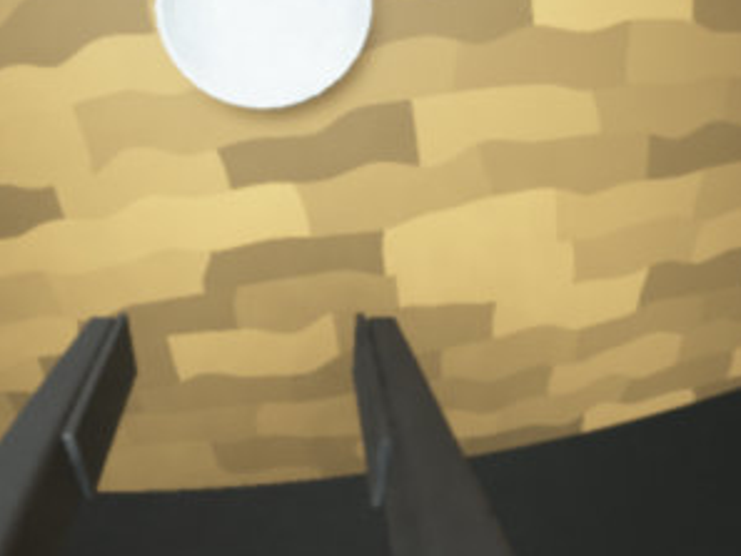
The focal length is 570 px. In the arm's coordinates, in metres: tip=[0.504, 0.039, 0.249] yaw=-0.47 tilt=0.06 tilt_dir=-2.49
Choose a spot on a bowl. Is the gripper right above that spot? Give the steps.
Bowl: pixel (263, 3)
Where the gripper would land: (285, 81)
Gap right in the picture ≈ -0.015 m
Gap up in the picture ≈ 0.049 m
Picture right, in the arm's axes = (cos(yaw), sin(yaw)) = (cos(-0.47), sin(-0.47)) = (0.892, -0.453)
Picture up, in the arm's axes = (-sin(yaw), cos(yaw)) = (0.453, 0.892)
Move = gap right × picture right + gap up × picture up = -0.015 × (0.892, -0.453) + 0.049 × (0.453, 0.892) = (0.009, 0.051) m
Target = tip + move = (0.504, 0.039) + (0.009, 0.051) = (0.513, 0.090) m
Distance to move = √(0.009² + 0.051²) = 0.052 m
Lined up (within 0.02 m)? 0.052 ≥ 0.02, so no
